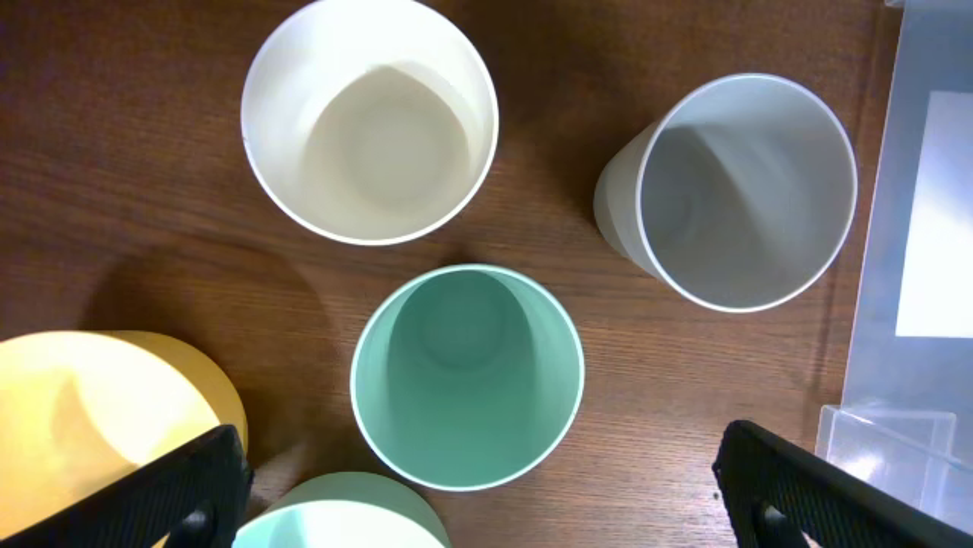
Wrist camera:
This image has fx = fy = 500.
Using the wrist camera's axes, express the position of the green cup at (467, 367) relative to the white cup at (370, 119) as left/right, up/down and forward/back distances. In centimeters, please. 4 cm right, 12 cm down, 2 cm forward
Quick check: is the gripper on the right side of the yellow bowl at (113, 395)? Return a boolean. true
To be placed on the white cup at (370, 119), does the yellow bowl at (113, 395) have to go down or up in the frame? up
